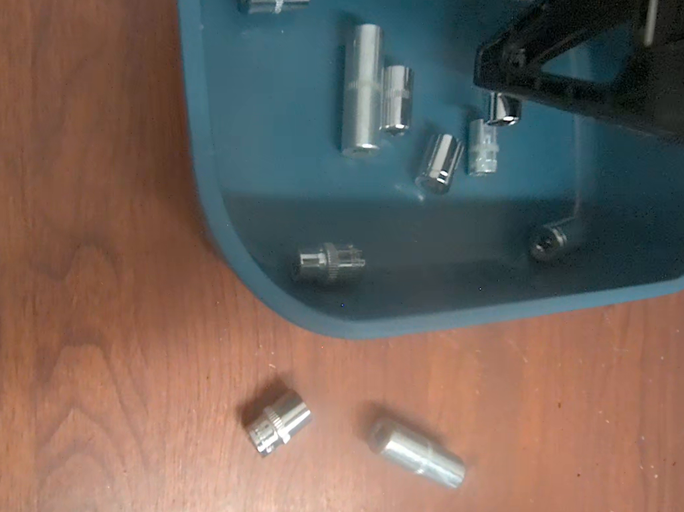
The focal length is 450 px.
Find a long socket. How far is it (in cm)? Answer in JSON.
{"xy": [419, 452], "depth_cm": 20.3}
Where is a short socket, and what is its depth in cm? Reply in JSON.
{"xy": [277, 425], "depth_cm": 17.8}
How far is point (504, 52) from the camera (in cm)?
18.8
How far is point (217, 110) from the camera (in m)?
0.176
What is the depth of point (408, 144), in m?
0.212
